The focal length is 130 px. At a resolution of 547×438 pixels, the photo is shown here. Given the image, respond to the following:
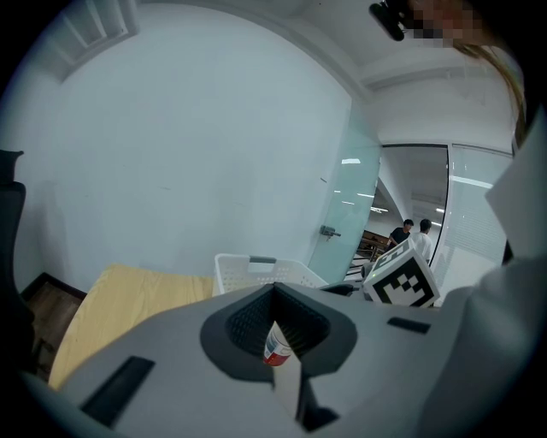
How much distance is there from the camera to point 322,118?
904 millimetres

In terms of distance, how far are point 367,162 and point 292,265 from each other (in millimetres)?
1554

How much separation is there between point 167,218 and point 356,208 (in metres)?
1.677

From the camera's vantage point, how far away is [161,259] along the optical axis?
0.623 m

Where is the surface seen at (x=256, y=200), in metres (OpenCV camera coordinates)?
(-0.110, -0.123, 0.827)

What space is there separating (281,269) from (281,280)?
0.126 ft

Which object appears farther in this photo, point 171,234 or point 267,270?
point 171,234

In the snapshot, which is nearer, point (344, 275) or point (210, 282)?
point (210, 282)

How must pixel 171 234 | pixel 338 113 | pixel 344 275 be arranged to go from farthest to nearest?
pixel 344 275, pixel 338 113, pixel 171 234

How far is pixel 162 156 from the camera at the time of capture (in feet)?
1.691

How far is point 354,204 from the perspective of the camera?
1264 mm

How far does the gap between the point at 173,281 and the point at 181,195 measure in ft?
1.496

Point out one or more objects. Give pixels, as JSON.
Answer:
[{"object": "tube", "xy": [275, 346]}]

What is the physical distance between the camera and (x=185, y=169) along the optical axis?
0.590 metres

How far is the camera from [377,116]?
1.395m

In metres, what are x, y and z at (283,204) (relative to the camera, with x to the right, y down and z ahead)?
(0.069, -0.107, 0.929)

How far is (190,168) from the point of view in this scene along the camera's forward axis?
1.973 ft

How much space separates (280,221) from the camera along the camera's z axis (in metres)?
0.952
